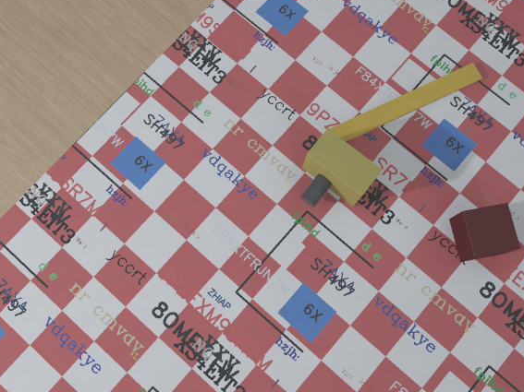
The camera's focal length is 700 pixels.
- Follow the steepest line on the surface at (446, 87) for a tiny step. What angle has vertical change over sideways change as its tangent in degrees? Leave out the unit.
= 1
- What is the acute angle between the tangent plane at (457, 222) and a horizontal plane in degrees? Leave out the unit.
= 90
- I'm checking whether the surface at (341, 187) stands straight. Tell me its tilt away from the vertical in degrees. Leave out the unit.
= 0
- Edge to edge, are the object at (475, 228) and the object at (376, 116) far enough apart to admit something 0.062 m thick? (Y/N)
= Y
